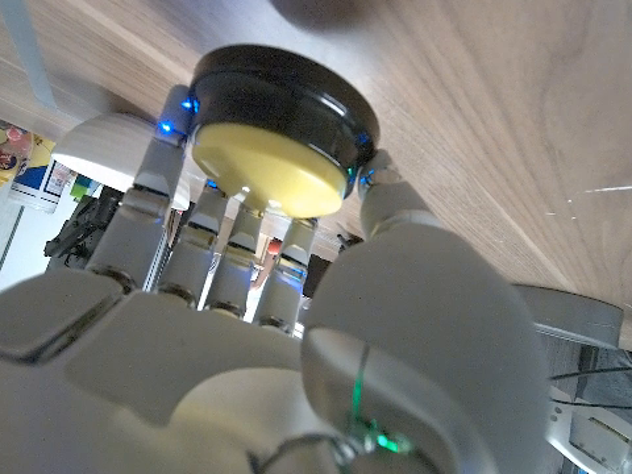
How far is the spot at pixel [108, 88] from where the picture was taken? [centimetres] approximately 24.1 cm
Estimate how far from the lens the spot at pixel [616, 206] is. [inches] approximately 8.5 in
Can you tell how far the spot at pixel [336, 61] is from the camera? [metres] approximately 0.152 m
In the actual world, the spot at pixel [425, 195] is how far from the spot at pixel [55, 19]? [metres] approximately 0.301 m
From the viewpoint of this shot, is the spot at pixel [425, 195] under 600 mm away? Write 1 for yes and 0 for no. 1
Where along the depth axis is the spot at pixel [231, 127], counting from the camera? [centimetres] approximately 10.0 cm
